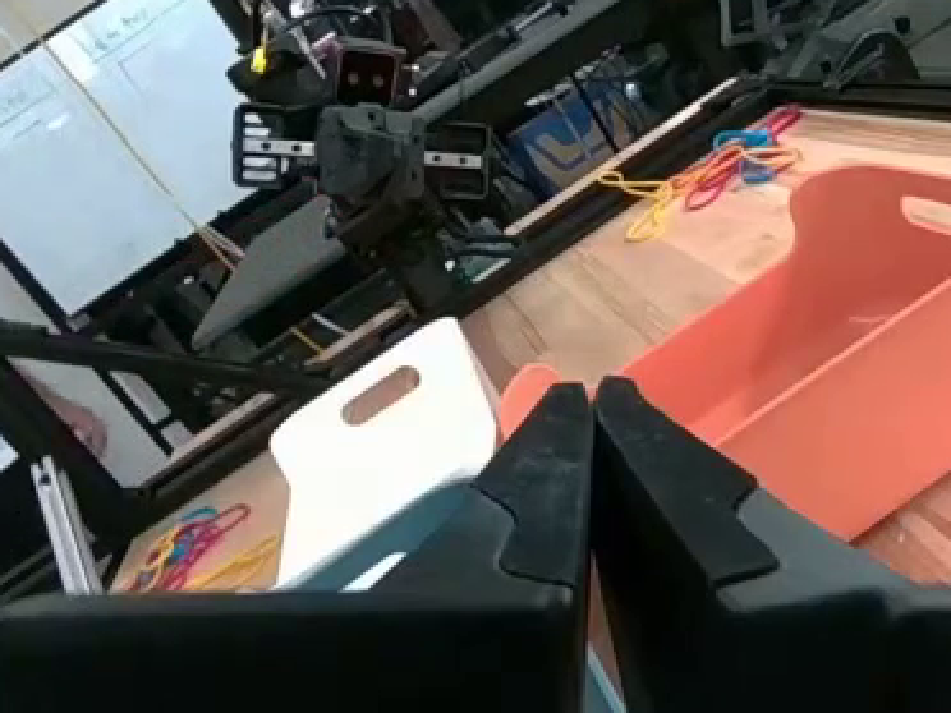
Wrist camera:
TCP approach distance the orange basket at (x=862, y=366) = 14.9 centimeters
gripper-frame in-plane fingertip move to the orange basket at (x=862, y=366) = Right by 10.2 centimeters, down by 6.8 centimeters
